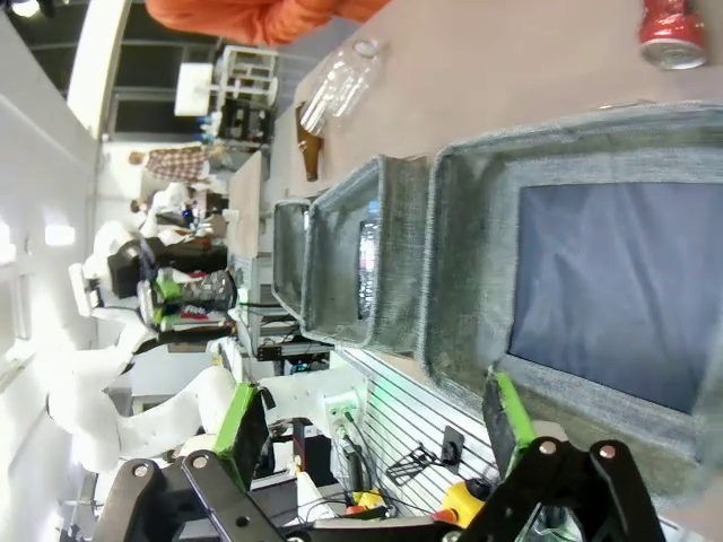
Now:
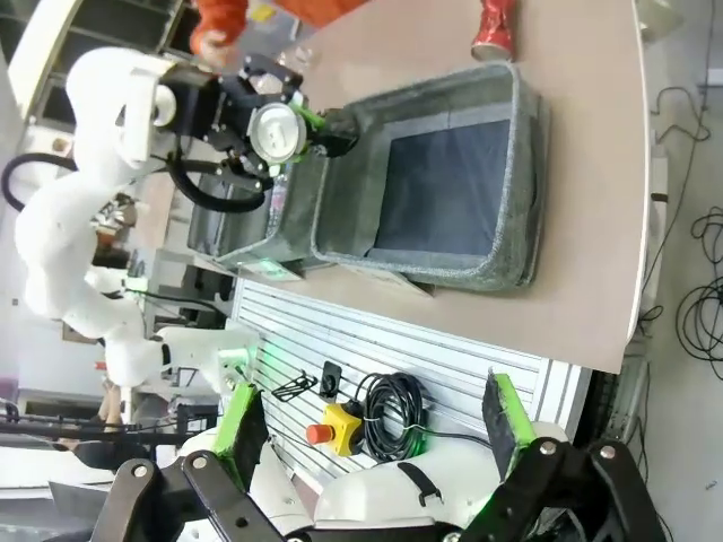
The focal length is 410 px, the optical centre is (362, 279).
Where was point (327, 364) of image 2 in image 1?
[448, 428]
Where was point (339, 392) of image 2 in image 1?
[462, 462]
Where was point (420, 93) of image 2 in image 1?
[573, 138]
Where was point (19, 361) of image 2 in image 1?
[131, 369]
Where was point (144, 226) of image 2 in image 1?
[235, 231]
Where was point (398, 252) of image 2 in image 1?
[543, 369]
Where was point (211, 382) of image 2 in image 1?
[320, 428]
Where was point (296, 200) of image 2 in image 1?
[391, 290]
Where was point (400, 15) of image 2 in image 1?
out of view
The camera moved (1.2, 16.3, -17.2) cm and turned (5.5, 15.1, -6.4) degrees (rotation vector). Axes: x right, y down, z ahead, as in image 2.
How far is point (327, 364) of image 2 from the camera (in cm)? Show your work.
Match in image 1: (448, 428)
Lens distortion: too large to triangulate
Depth by eye ≈ 85.4 cm
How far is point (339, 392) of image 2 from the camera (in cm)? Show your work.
Match in image 1: (462, 462)
Lens distortion: too large to triangulate
Depth by eye ≈ 81.1 cm
